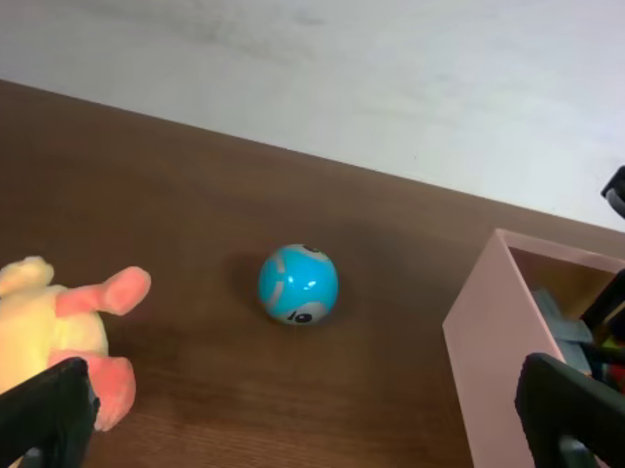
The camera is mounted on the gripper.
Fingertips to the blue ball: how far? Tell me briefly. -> Distance from the fingertips to the blue ball: 21.7 cm.
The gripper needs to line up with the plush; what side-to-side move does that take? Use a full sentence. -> For the fingers to line up with the plush, the hand should shift 13.3 cm left.
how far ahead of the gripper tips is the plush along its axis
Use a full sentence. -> Looking down the gripper's axis, the fingertips are behind the plush by 9.6 cm.
